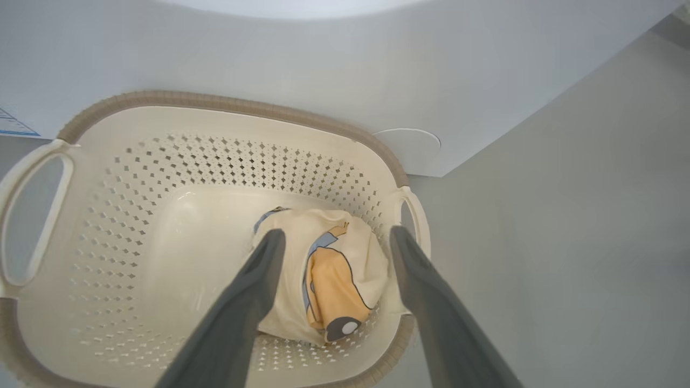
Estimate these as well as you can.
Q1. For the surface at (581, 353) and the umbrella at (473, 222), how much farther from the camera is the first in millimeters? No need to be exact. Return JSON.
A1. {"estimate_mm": null}

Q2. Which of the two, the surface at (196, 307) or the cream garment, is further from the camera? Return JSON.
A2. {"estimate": "surface at (196, 307)"}

